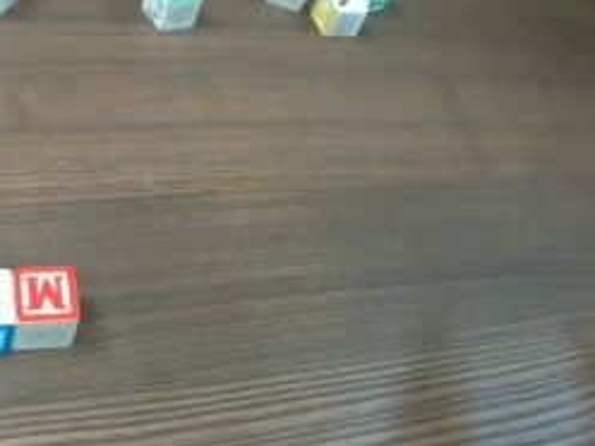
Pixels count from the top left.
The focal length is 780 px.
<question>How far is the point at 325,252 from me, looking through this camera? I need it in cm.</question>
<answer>It's 49.3 centimeters away.</answer>
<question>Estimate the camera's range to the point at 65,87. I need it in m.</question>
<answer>Depth: 0.493 meters.</answer>
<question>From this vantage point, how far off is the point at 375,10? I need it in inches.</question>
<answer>It's about 26.4 inches away.</answer>
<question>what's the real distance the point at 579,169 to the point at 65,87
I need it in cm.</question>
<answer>Around 40.8 centimeters, point to point.</answer>
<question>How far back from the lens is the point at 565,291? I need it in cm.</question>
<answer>55.3 centimeters.</answer>
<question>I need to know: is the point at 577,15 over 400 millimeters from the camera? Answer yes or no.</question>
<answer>yes</answer>
